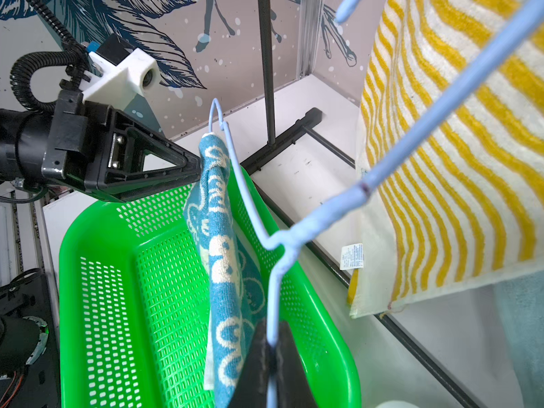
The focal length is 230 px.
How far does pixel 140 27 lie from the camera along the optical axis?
1.395 feet

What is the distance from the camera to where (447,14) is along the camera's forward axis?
15.0cm

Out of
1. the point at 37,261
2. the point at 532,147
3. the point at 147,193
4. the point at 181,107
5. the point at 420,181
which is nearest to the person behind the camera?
the point at 532,147

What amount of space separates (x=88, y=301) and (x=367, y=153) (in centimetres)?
40.5

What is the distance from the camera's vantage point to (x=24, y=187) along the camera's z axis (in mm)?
189

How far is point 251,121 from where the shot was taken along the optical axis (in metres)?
0.563

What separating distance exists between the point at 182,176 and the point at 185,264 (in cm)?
20.7

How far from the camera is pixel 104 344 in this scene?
27.4 cm

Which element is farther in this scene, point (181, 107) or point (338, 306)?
point (181, 107)

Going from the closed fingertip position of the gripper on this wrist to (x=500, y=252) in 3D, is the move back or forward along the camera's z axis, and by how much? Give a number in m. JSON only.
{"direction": "forward", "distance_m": 0.034}

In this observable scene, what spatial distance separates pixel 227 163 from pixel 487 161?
19.5cm

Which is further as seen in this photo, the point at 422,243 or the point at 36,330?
the point at 36,330

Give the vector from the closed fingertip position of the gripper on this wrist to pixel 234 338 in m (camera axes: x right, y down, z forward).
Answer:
(-0.025, 0.032, 0.054)

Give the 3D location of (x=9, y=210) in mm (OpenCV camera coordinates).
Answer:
(-516, 13, 446)

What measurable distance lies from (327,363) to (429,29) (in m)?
0.306

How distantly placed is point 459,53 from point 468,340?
35.6cm

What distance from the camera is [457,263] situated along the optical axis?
163 millimetres

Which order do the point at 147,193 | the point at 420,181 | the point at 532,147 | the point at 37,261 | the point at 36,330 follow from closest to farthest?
the point at 532,147, the point at 420,181, the point at 147,193, the point at 36,330, the point at 37,261

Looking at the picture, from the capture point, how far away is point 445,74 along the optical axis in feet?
0.520

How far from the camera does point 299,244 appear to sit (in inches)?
3.22

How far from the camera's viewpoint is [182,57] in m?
0.500

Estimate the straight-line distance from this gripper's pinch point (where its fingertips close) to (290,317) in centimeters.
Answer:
25.0

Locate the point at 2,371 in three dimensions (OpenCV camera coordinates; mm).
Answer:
(-337, 195, 287)

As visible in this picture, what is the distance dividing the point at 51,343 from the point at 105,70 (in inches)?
14.22

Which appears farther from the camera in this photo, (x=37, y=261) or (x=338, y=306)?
(x=37, y=261)

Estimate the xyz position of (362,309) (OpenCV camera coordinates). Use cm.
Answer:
(11.0, 11.9, 27.7)

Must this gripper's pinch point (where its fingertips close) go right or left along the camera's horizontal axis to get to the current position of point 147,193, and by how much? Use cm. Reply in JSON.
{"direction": "left", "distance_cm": 12.5}
